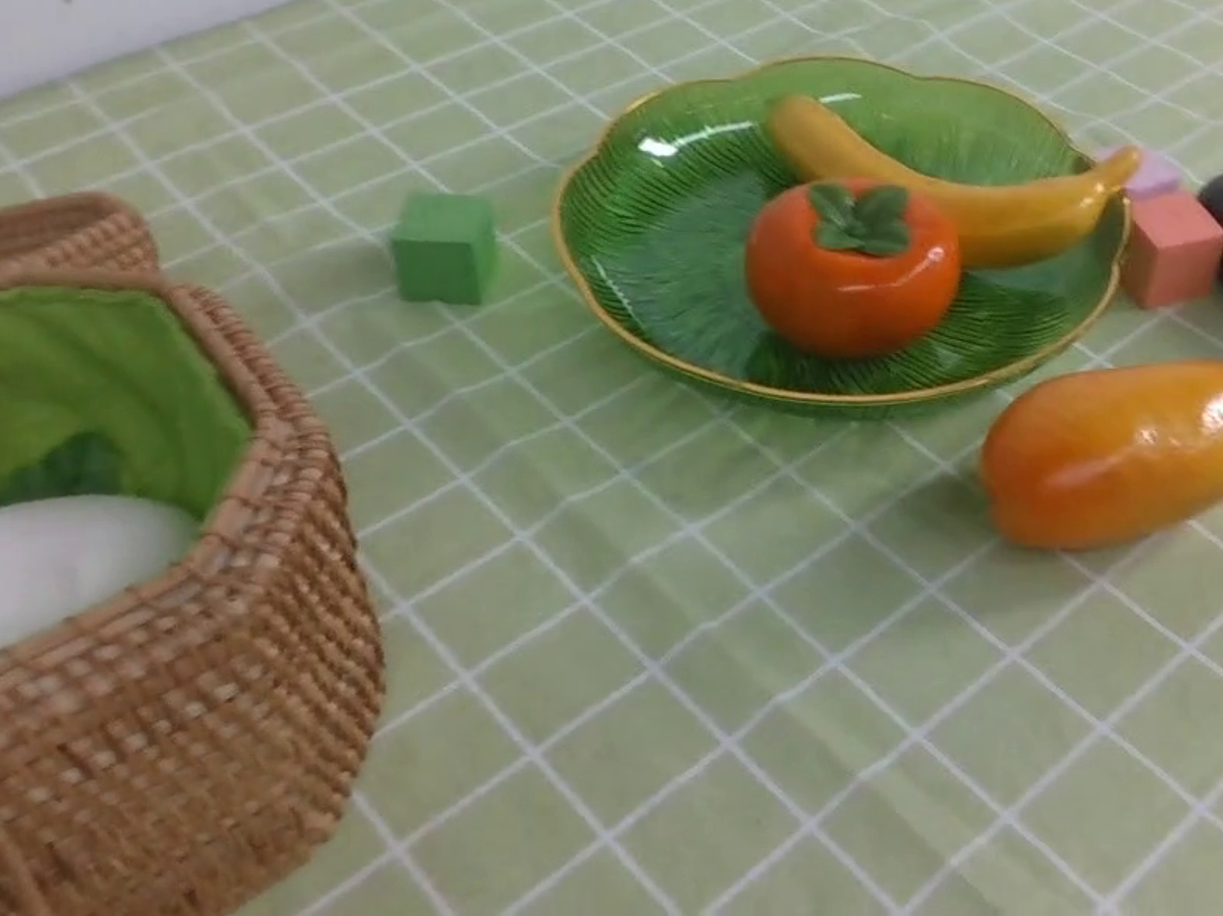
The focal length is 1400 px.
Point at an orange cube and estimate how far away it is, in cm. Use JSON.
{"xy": [1172, 257], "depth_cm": 57.5}
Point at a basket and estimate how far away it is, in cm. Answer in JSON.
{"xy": [106, 778], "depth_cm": 33.1}
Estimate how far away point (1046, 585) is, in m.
0.479
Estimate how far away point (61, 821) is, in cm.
32.7
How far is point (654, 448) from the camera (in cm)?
52.1
